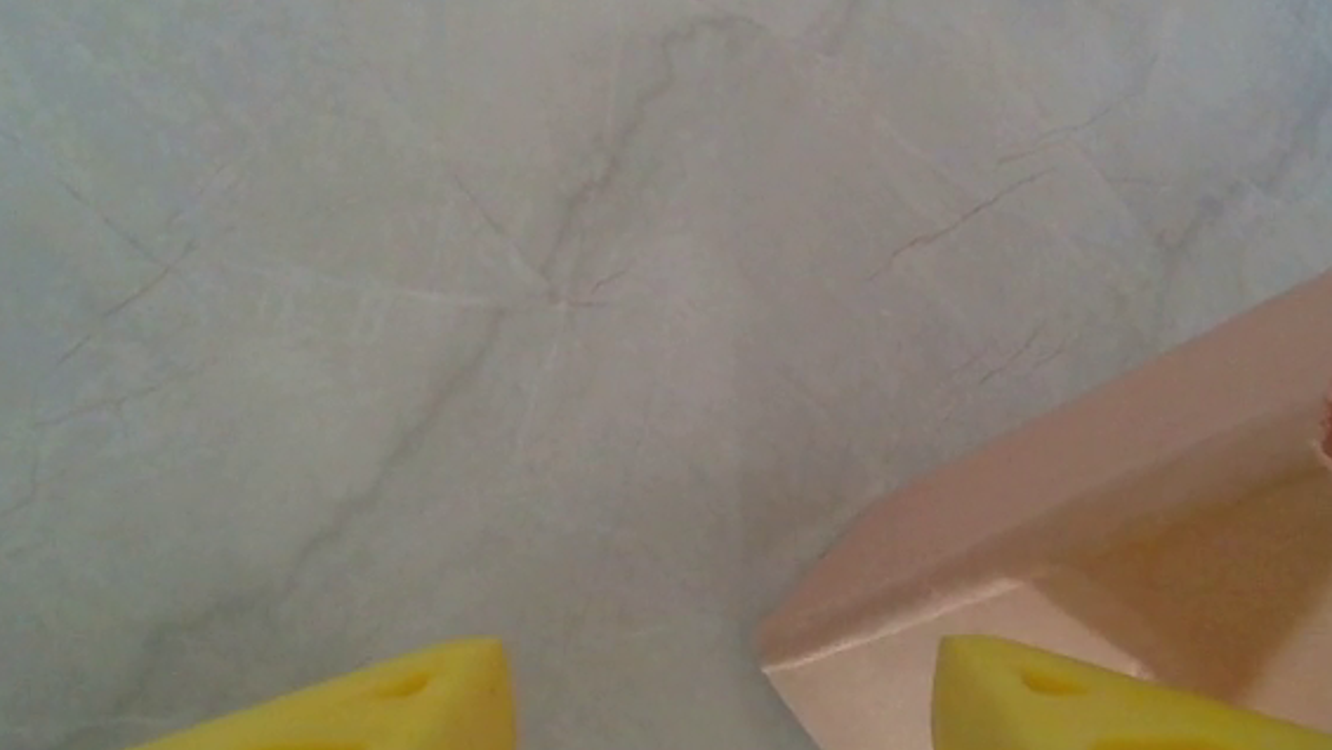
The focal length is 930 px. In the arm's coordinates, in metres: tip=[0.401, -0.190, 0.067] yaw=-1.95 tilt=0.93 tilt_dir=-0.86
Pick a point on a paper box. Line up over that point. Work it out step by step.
Paper box: at (1243, 522)
Where the gripper would land: (543, 680)
Offset right in the image ≈ 0.035 m
Offset up in the image ≈ 0.014 m
Image right, in the arm's axes = (cos(yaw), sin(yaw)) = (cos(-1.95), sin(-1.95)) = (-0.370, -0.929)
Image up, in the arm's axes = (-sin(yaw), cos(yaw)) = (0.929, -0.370)
Move = offset right × image right + offset up × image up = 0.035 × (-0.370, -0.929) + 0.014 × (0.929, -0.370) = (0.000, -0.038) m
Target = tip + move = (0.401, -0.190) + (0.000, -0.038) = (0.401, -0.228) m
Distance to move = √(0.000² + (-0.038)²) = 0.038 m
Lined up before the move (within 0.02 m)? 0.038 ≥ 0.02, so no
